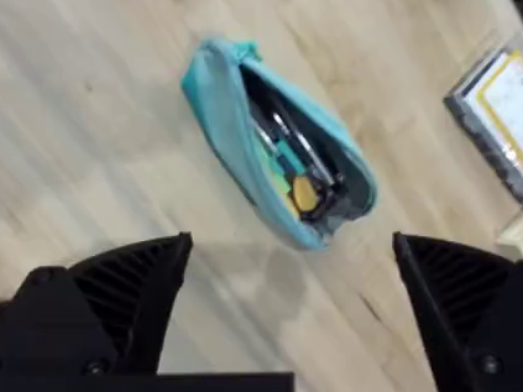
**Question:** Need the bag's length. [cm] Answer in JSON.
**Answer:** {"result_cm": 22.8}

